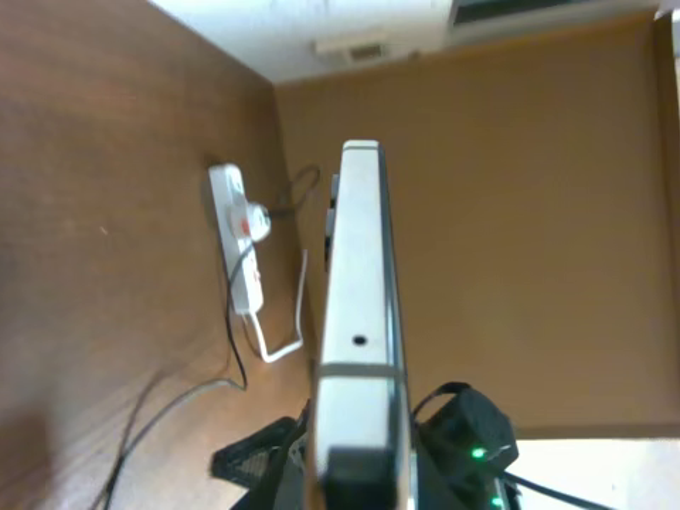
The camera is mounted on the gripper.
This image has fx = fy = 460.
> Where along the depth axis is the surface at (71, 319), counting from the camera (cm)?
36.1 cm
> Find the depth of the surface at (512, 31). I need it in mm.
901 mm
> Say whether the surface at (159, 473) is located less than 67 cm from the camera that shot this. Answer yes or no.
yes
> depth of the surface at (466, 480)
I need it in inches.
14.8 in
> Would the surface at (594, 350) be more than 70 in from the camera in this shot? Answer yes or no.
no
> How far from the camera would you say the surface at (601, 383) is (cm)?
94.2 cm
